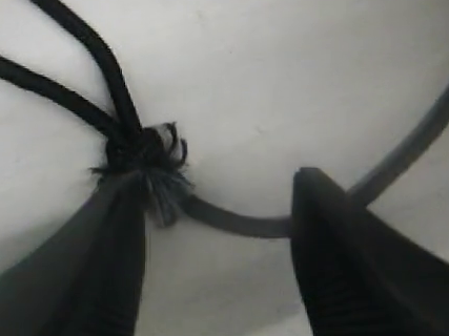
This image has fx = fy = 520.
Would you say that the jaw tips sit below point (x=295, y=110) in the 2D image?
yes

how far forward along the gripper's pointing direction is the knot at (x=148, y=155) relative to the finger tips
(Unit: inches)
~2.6in

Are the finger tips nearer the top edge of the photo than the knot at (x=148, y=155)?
no

